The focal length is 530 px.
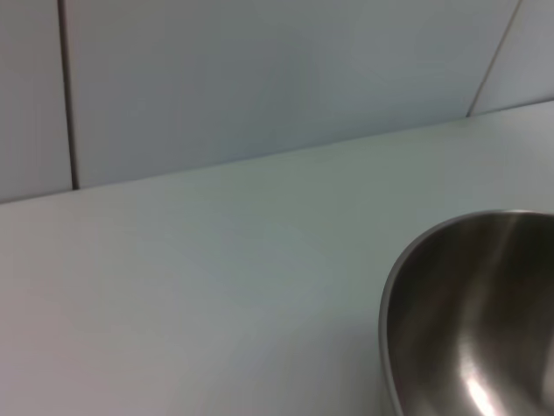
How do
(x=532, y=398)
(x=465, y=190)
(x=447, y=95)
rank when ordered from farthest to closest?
1. (x=447, y=95)
2. (x=465, y=190)
3. (x=532, y=398)

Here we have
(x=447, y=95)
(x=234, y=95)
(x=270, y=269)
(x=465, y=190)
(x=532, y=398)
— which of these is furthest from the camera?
(x=447, y=95)

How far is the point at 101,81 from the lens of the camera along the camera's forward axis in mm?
326

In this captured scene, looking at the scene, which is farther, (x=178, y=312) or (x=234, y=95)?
(x=234, y=95)

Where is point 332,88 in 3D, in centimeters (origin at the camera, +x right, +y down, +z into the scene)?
(4.4, -9.7, 43.1)

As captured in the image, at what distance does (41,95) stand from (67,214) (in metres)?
0.078

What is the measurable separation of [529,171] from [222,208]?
294mm

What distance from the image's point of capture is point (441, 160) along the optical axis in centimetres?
48.4

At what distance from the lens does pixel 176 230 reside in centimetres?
35.4

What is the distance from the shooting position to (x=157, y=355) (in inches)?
10.99

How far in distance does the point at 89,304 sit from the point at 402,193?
25.5 cm

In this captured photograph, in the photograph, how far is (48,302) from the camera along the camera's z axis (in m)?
0.293

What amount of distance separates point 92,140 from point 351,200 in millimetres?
193

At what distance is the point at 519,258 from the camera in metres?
0.287

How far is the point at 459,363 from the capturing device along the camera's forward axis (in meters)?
0.297

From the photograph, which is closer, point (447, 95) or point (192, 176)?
point (192, 176)

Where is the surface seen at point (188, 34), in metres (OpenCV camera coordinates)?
(-0.055, -0.109, 0.336)

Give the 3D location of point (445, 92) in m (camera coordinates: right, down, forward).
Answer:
(0.160, -0.110, 0.514)

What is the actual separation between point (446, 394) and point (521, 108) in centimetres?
41.7

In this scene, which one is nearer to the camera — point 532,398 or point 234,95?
point 532,398

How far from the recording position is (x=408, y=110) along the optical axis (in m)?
0.502

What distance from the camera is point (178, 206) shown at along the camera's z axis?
374mm

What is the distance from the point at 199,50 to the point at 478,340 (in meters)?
0.243
